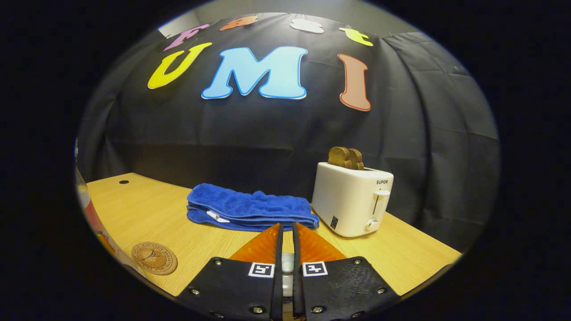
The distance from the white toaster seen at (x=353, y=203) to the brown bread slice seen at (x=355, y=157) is 13.9 cm.
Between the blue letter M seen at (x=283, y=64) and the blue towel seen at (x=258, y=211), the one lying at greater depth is the blue letter M.
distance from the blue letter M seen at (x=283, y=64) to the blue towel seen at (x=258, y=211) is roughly 54.0 cm
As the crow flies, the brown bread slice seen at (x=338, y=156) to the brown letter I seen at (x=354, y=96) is 32.6 cm.
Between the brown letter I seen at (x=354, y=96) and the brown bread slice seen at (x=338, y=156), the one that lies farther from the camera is the brown letter I.
